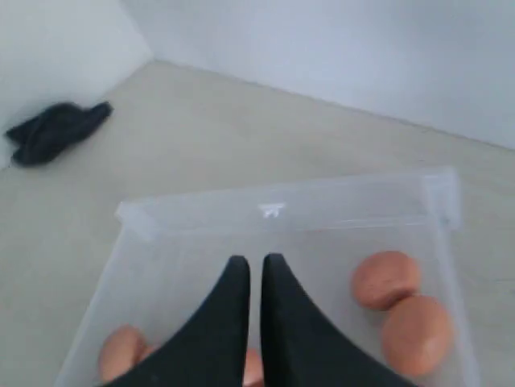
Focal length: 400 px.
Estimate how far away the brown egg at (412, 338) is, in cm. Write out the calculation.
Physical size ≈ 5.4 cm
Edges: (388, 363), (443, 308)
Size in the image = √((443 - 388)² + (363 - 308)²) = 78 px
Distance from the camera = focal length × physical size / size in the image = 400 × 5.4 / 78 = 27.7 cm
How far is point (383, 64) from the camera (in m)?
0.437
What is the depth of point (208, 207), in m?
0.436
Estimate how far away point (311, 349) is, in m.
0.071
